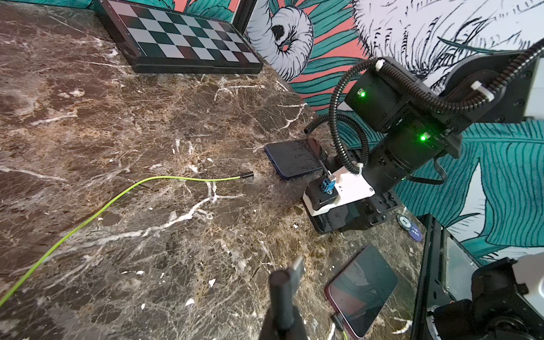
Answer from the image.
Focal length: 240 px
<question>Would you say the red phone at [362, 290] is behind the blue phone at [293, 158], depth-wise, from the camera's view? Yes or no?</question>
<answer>No</answer>
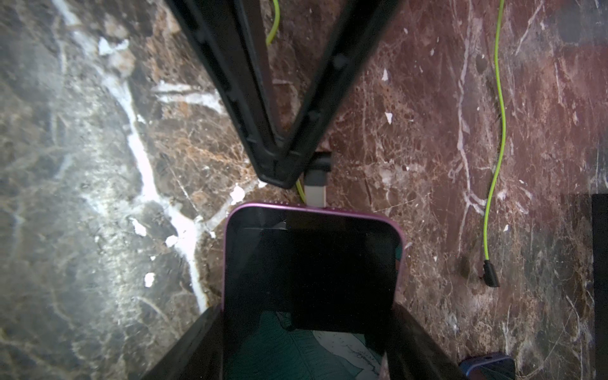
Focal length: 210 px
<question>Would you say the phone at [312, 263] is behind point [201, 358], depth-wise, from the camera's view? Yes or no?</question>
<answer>Yes</answer>
